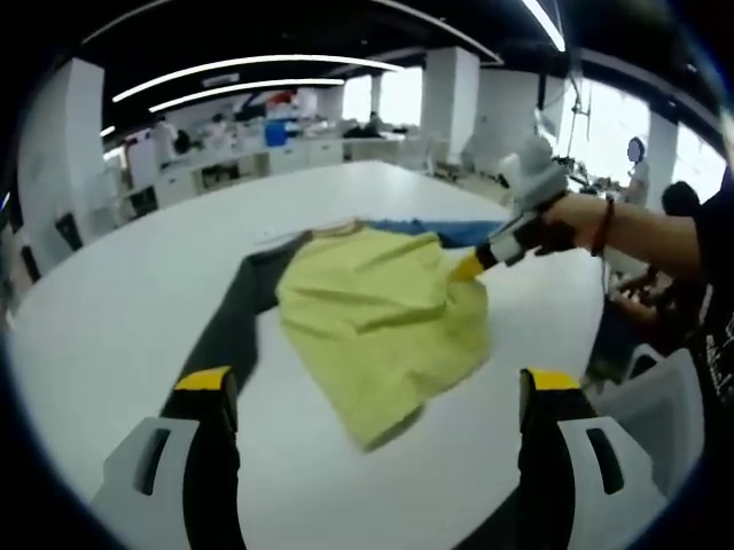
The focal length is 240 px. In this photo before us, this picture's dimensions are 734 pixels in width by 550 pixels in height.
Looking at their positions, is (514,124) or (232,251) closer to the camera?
(232,251)

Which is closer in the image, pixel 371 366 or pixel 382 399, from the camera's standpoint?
pixel 382 399

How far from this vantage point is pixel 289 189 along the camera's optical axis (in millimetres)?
769

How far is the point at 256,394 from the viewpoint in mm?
213

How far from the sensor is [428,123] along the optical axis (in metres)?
4.007

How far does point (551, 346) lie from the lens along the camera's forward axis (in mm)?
267

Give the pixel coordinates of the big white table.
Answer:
[103, 309]

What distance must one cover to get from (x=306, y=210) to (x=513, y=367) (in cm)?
57.9

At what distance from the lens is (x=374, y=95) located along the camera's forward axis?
16.316ft

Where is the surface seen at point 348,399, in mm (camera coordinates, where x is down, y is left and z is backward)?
(131, 27, -219)

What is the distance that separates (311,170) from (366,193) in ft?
1.430

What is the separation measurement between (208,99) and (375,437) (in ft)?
22.479

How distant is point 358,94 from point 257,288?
21.839 ft

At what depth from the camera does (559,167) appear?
182 mm

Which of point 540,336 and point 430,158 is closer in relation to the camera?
point 540,336

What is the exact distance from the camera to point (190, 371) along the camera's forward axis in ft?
0.703

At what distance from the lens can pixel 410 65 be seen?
3951 mm

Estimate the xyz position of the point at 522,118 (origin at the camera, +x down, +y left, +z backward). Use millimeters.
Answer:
(-2719, -2659, -3189)
